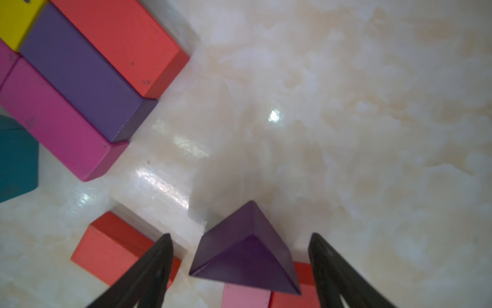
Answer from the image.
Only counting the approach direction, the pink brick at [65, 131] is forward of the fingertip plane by 2 centimeters.
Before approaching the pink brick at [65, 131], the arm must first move 9 centimeters left and 5 centimeters up.
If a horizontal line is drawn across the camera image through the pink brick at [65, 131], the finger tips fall below it.
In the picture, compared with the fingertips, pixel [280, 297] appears lower.
